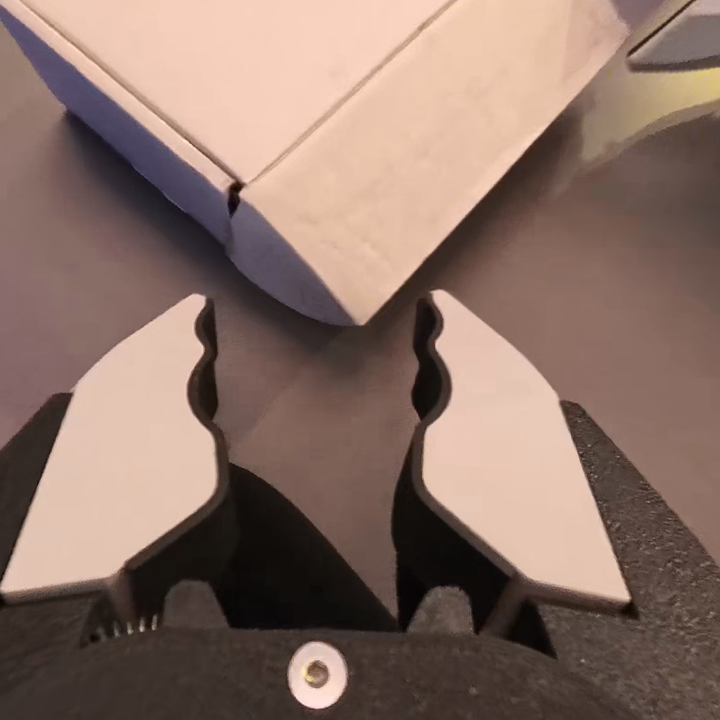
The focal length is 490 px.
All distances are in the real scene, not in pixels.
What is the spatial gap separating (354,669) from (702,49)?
20.3 centimetres

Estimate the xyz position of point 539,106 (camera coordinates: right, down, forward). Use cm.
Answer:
(5.9, -8.6, 16.5)

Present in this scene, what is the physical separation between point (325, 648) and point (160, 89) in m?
0.145

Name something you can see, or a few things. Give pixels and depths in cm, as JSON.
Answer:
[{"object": "white cardboard mailer box", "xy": [283, 24], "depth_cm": 14.1}]

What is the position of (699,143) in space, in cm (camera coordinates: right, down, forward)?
(14.7, -9.7, 22.2)

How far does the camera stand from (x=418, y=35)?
148mm

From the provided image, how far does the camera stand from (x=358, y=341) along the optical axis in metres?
0.184

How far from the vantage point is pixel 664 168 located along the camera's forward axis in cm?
21.7

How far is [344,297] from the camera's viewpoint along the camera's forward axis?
0.466 feet

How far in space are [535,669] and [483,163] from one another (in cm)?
14.2

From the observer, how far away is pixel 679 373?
0.199 m

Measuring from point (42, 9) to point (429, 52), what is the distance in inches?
4.61

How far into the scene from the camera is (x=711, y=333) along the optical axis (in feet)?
0.669

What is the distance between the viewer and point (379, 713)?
49 mm

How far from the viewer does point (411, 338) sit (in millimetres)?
187
